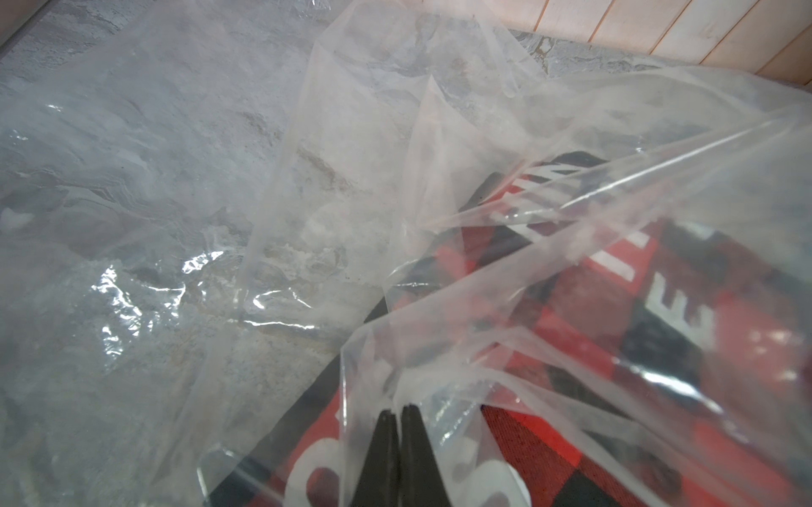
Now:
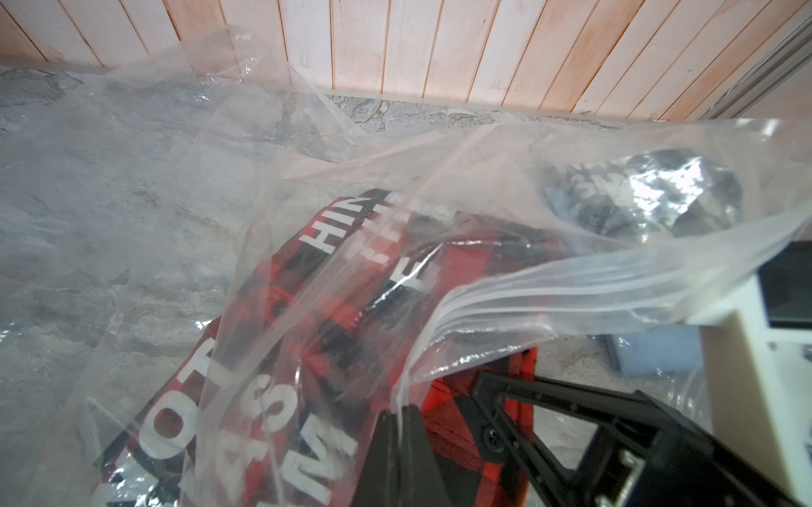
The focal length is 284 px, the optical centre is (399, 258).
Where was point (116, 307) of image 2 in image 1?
[208, 253]
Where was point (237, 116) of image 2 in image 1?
[361, 37]
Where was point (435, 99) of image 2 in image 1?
[608, 45]
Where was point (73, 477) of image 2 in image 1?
[141, 475]
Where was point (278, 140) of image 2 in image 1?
[409, 72]
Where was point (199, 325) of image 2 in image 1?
[305, 298]
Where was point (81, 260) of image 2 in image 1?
[174, 186]
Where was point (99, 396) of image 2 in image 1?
[180, 368]
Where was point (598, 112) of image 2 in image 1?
out of view
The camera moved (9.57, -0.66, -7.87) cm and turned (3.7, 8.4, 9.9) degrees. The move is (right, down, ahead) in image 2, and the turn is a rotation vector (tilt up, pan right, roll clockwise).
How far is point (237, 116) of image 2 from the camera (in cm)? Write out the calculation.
In image 1: (361, 37)
Lens distortion: small, but non-square pixels can throw off triangulation
Depth by eye ≈ 37.0 cm
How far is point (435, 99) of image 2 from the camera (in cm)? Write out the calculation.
In image 1: (608, 45)
Lens distortion: small, but non-square pixels can throw off triangulation
Depth by eye ≈ 47.1 cm
